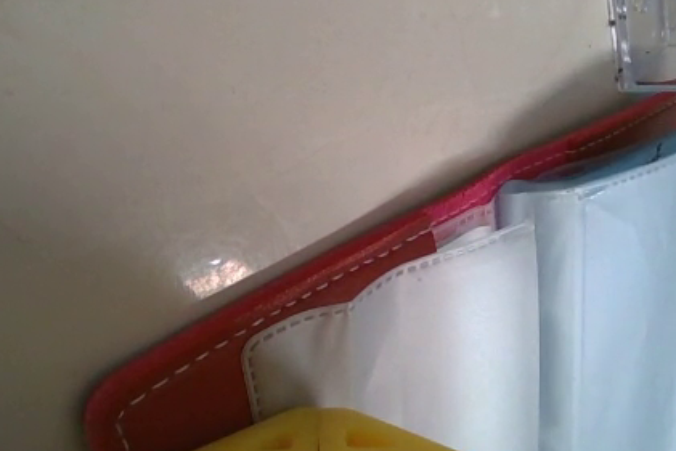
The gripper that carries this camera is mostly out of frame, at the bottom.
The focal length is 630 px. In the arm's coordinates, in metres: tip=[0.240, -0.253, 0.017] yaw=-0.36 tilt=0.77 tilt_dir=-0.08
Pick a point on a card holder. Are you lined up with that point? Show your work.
Card holder: at (276, 350)
Going straight down, the gripper lands at: (304, 429)
Offset right in the picture: about -0.009 m
Offset up in the picture: about 0.017 m
Picture right, in the arm's axes = (cos(yaw), sin(yaw)) = (cos(-0.36), sin(-0.36)) = (0.936, -0.352)
Picture up, in the arm's axes = (-sin(yaw), cos(yaw)) = (0.352, 0.936)
Move = offset right * picture right + offset up * picture up = -0.009 * (0.936, -0.352) + 0.017 * (0.352, 0.936) = (-0.002, 0.019) m
Goal = tip + move = (0.240, -0.253) + (-0.002, 0.019) = (0.238, -0.234) m
Length of the move = sqrt((-0.002)^2 + 0.019^2) = 0.019 m
Lined up (within 0.02 m)? 0.019 < 0.02, so yes
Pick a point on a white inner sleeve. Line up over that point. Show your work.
White inner sleeve: at (437, 350)
Going straight down, the gripper lands at: (304, 429)
Offset right in the picture: about 0.020 m
Offset up in the picture: about 0.009 m
Picture right, in the arm's axes = (cos(yaw), sin(yaw)) = (cos(-0.36), sin(-0.36)) = (0.936, -0.352)
Picture up, in the arm's axes = (-sin(yaw), cos(yaw)) = (0.352, 0.936)
Move = offset right * picture right + offset up * picture up = 0.020 * (0.936, -0.352) + 0.009 * (0.352, 0.936) = (0.022, 0.001) m
Goal = tip + move = (0.240, -0.253) + (0.022, 0.001) = (0.262, -0.252) m
Length of the move = sqrt(0.022^2 + 0.001^2) = 0.022 m
Lined up before moving (within 0.02 m)? 0.022 >= 0.02, so no
